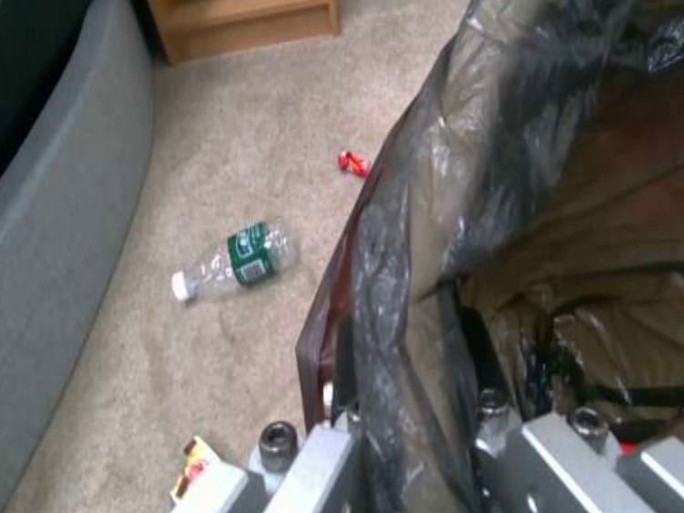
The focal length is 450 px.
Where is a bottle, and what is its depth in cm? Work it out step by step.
Location: (260, 252)
Endpoints: (174, 294), (290, 236)
Size in pixels = √((290 − 174)² + (294 − 236)²) = 130 px
Actual size ≈ 19.1 cm
Depth = focal length × actual size ÷ size in pixels = 450 × 19.1 ÷ 130 = 66.1 cm
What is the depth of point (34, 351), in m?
0.582
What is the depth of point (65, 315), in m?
0.640
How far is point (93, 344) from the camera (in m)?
0.704
